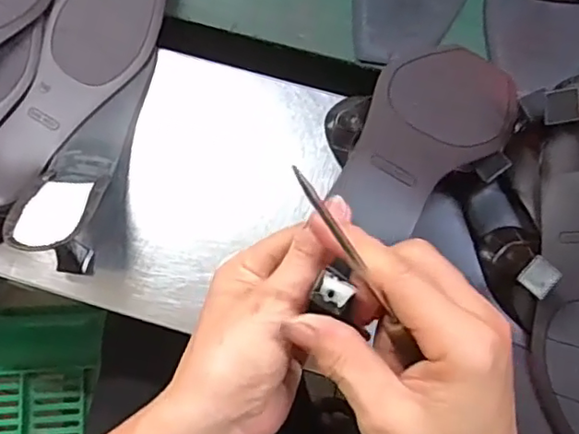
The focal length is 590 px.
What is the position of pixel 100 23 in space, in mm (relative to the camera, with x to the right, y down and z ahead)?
(-146, -151, 460)

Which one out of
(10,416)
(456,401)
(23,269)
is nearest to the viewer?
(456,401)

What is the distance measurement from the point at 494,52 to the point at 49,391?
0.552 metres

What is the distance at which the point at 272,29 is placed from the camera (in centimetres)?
47.6

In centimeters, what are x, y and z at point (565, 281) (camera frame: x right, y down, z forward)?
(17.2, 4.0, 35.9)

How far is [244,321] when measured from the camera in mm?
272

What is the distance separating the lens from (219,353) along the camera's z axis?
267 millimetres

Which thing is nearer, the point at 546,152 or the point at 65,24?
the point at 546,152

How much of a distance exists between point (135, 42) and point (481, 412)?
14.25 inches

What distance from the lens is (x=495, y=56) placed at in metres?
0.449

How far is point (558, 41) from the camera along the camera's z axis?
0.450m

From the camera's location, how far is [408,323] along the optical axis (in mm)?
246

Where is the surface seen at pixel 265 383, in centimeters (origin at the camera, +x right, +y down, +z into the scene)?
(-1.0, 7.6, 26.9)

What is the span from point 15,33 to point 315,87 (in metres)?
0.230

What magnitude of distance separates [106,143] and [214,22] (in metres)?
0.136

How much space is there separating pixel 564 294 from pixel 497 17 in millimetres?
232

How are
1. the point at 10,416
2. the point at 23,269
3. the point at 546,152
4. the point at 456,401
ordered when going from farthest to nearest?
the point at 10,416
the point at 23,269
the point at 546,152
the point at 456,401

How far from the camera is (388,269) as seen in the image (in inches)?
9.74

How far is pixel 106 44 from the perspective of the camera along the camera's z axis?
0.454 meters

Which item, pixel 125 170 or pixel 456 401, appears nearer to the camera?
pixel 456 401

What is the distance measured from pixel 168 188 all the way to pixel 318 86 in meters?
0.139

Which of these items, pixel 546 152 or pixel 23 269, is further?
pixel 23 269

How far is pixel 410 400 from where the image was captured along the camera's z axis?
243mm
